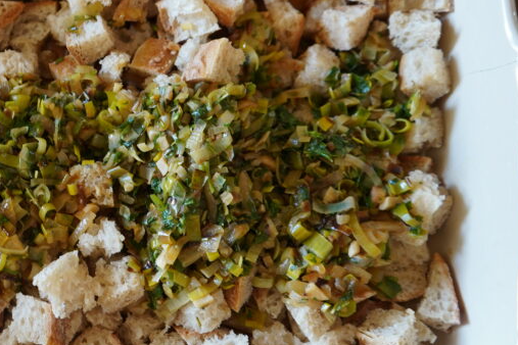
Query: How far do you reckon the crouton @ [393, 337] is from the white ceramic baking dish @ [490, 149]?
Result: 9.6 cm
